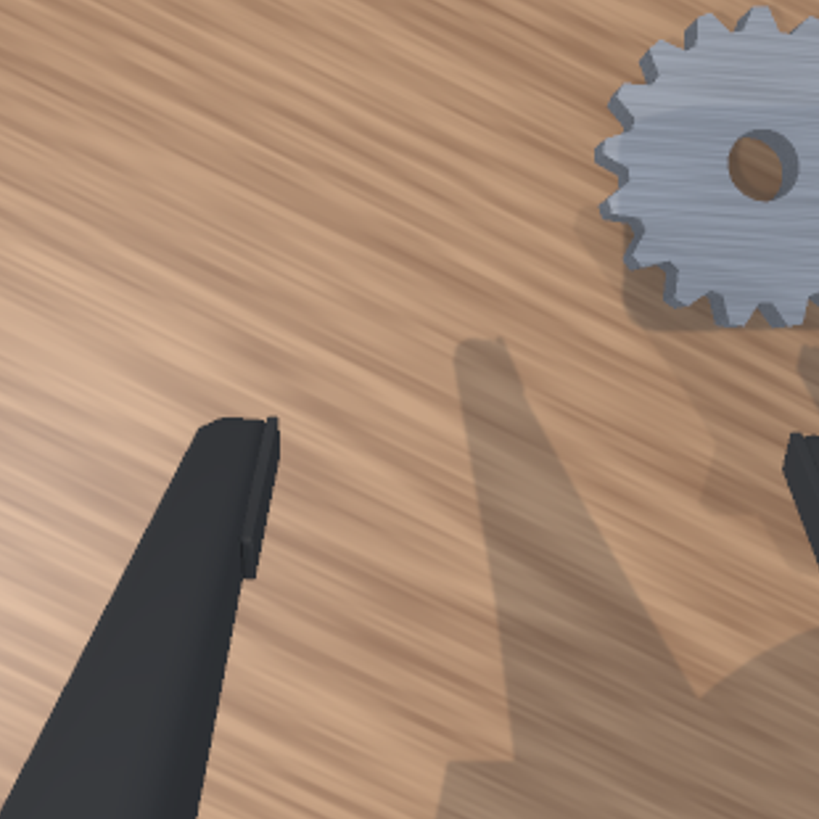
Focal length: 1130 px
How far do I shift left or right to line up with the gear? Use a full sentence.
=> The arm's lateral step to align the jaws with the gear is 58 millimeters to the right.
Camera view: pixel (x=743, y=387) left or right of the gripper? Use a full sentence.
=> Relative to the gripper, pixel (x=743, y=387) is on the right.
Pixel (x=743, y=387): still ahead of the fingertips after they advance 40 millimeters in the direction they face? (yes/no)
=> Yes.
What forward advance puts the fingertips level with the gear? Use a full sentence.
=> The axial distance from the jaws to the gear is 106 millimeters.
